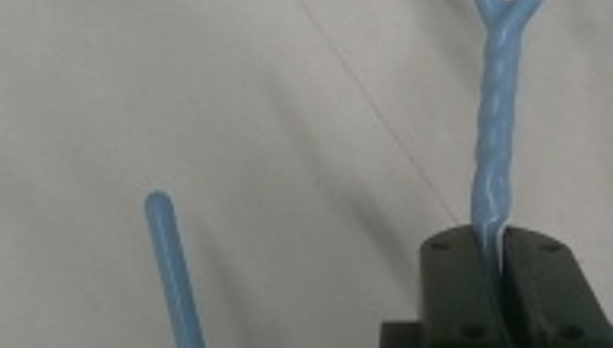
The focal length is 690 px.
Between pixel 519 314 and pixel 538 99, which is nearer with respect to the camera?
pixel 519 314

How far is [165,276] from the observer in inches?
6.27

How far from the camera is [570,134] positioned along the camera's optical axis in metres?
0.136

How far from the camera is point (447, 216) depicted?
14.3cm

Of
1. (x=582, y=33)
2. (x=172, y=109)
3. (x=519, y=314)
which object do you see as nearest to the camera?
(x=519, y=314)

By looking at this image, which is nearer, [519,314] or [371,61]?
[519,314]

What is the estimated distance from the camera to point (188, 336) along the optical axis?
15.8 cm

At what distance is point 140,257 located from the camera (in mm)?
161

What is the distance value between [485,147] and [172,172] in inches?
2.70

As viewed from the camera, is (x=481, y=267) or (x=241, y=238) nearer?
(x=481, y=267)

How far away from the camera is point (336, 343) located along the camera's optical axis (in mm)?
149

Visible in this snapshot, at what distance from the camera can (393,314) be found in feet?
0.478

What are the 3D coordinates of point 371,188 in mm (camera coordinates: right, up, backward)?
(14, -3, -147)

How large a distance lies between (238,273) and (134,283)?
24 millimetres

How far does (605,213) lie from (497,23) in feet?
0.146

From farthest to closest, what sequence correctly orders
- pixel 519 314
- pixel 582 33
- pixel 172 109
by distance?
1. pixel 172 109
2. pixel 582 33
3. pixel 519 314

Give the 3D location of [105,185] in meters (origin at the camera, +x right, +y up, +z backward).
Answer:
(-0.044, -0.003, -0.163)

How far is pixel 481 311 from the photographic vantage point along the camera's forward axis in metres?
0.075

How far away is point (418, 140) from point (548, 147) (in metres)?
0.027

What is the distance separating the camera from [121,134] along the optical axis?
162 mm

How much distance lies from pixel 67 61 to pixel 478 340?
0.409 feet

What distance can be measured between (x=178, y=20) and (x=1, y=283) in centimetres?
7.3

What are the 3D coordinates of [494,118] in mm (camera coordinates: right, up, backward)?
(38, 11, -138)
